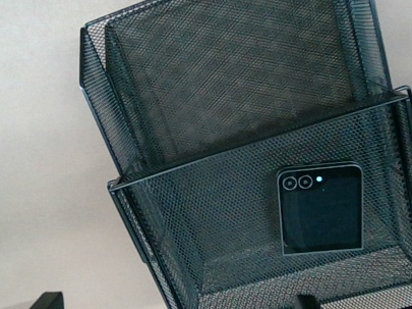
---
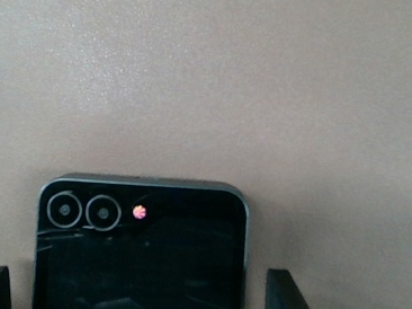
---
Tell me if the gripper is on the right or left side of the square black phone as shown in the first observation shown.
left
